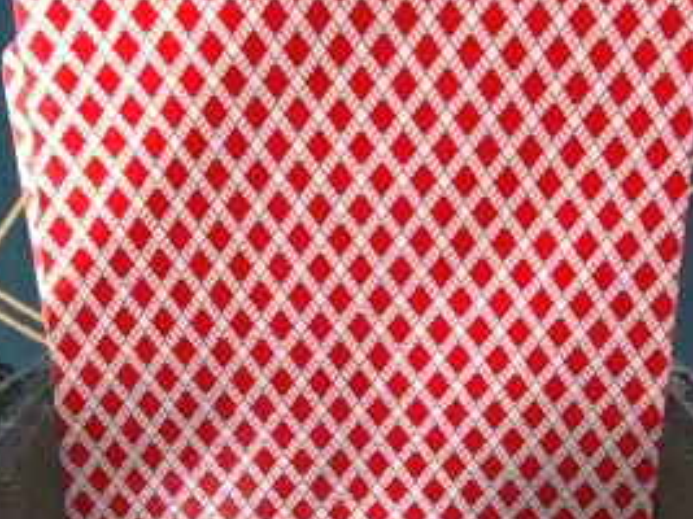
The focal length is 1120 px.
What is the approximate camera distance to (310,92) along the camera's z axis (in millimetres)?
103

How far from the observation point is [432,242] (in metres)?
0.11

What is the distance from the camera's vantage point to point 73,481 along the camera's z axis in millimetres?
117

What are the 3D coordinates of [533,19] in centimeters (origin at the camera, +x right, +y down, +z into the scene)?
(1.7, -2.2, 9.9)

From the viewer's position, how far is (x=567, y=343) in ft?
0.37

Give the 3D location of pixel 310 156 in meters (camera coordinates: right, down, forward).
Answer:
(-0.003, -0.010, 0.105)

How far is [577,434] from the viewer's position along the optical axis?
0.378 feet

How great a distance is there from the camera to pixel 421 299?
110mm

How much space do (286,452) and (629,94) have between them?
0.163 ft

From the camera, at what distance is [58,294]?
4.39 inches

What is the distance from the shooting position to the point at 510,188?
0.347 ft

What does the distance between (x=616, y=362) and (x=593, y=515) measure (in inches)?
0.70

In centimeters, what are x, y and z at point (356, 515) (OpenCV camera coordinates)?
(0.1, 2.7, 11.8)

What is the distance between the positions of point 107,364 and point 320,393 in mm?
22

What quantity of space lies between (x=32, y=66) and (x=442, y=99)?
38mm

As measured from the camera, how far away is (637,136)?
0.339 feet
